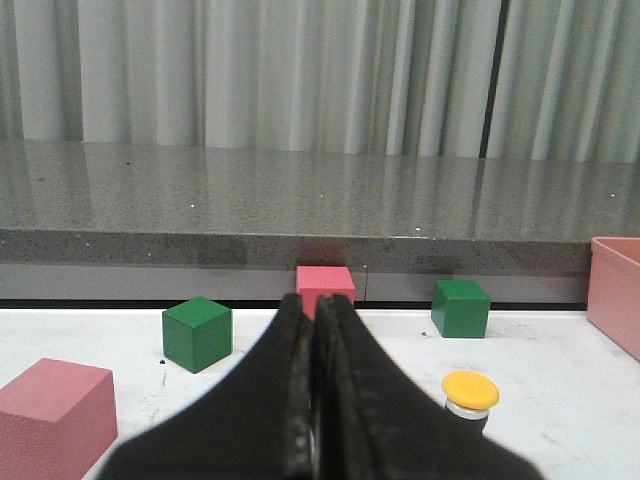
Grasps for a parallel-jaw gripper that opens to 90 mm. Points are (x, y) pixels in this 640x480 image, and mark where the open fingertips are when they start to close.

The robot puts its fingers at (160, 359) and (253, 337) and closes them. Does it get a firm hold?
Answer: Yes

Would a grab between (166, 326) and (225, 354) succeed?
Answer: Yes

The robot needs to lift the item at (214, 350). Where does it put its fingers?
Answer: [[152, 350], [242, 329]]

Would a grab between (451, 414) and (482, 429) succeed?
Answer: No

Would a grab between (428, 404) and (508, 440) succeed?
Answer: Yes

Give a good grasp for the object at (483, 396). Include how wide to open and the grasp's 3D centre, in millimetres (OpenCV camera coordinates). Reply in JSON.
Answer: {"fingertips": [[423, 409], [511, 433]], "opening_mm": 59, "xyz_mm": [101, 142, 344]}

